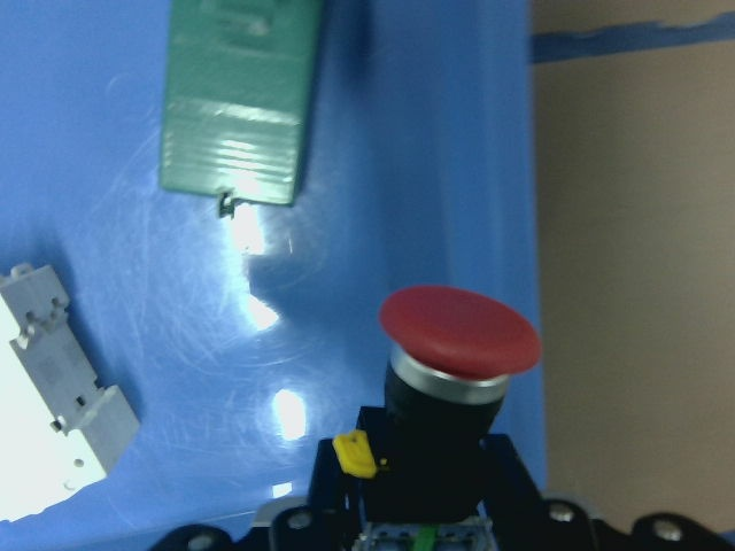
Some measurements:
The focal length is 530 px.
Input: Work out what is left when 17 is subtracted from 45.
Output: 28
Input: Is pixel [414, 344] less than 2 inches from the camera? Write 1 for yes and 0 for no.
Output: 0
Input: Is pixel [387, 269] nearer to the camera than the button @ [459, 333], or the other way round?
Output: The button @ [459, 333].
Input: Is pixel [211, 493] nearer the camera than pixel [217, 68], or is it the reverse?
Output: Pixel [217, 68].
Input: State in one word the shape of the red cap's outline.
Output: Round
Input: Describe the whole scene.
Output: A red-capped push button with a black body is at the gripper, above a shiny, scratched blue surface. A green plastic object lies near the top, and a pale grey, stepped plastic part is at the left edge. To the right is a plain brown surface with a blue strip across it near the top.
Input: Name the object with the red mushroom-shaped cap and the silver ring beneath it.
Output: A push button switch
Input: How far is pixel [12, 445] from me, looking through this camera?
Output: 7.0 inches.
